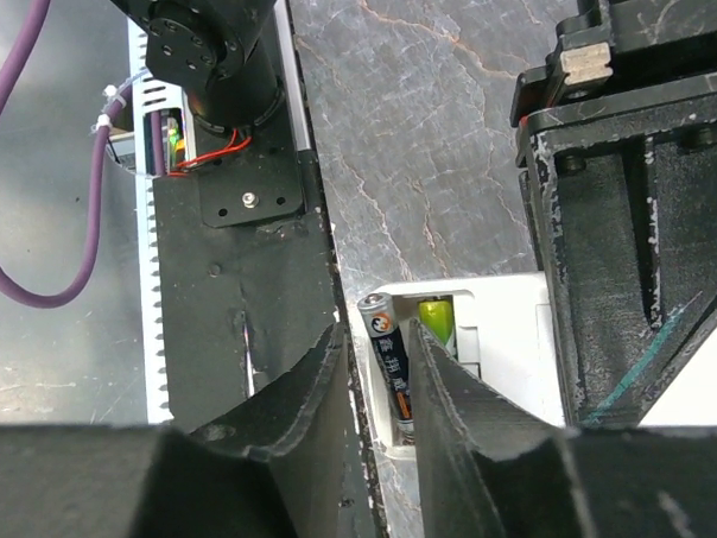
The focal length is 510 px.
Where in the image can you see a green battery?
(436, 324)

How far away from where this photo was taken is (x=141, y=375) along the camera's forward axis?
0.331 metres

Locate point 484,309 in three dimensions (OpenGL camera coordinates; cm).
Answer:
(3.6, -1.1, -14.3)

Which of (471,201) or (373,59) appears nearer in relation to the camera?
(471,201)

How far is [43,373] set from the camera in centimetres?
33.6

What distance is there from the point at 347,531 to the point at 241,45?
0.275 meters

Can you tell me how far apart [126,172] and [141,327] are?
11.8 cm

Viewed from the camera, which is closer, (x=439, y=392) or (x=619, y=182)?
(x=439, y=392)

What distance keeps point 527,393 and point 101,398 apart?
0.285 metres

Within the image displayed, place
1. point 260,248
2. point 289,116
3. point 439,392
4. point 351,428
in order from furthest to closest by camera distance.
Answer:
point 289,116 → point 260,248 → point 351,428 → point 439,392

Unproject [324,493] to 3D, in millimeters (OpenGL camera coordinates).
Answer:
(-6, -44, -100)

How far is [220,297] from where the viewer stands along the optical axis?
34.1 cm

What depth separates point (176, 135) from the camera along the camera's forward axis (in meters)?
0.388

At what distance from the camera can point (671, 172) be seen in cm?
11.9

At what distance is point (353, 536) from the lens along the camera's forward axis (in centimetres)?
29.2

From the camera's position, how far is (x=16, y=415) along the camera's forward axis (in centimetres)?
32.9

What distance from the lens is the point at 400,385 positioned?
0.152 m

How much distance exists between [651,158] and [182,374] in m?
0.292
